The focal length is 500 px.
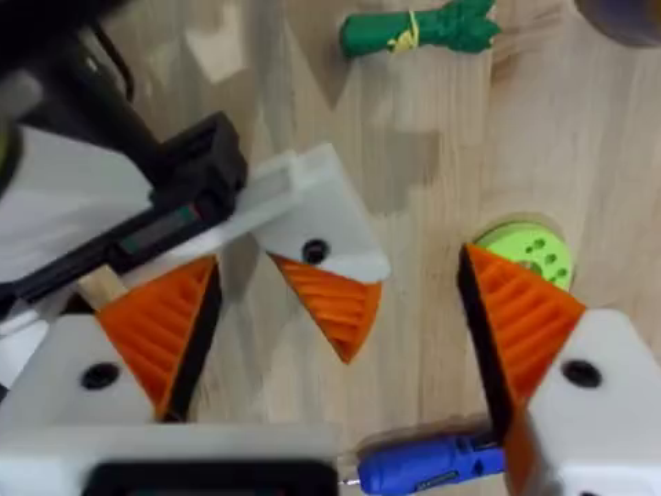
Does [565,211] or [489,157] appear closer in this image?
[489,157]

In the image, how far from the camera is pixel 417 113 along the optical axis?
14.11 inches

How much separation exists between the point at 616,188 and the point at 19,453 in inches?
16.77

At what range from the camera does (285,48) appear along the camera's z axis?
32.9cm

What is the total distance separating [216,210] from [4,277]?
2.79 inches

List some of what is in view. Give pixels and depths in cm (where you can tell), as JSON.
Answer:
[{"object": "white holder", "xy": [324, 207], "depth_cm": 18.2}, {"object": "lime-green disc", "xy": [528, 255]}, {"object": "vegetable", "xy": [416, 32], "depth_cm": 31.3}]

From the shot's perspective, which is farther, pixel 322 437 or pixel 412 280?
pixel 412 280

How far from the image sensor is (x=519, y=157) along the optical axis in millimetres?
383

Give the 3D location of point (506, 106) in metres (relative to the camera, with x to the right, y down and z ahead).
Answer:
(0.127, -0.102, 0.363)

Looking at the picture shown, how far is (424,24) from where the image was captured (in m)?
0.313

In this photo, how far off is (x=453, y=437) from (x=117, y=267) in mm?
431

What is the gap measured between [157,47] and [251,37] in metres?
0.060

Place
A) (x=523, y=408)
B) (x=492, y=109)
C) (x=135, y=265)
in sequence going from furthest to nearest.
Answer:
1. (x=492, y=109)
2. (x=135, y=265)
3. (x=523, y=408)

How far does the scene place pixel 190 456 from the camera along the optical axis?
0.374 ft

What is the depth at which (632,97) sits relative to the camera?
368 millimetres

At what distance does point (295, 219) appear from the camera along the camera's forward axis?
18.5 cm

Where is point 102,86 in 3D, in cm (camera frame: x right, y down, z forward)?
(-8.0, -5.7, 17.4)

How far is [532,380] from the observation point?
15.4 centimetres
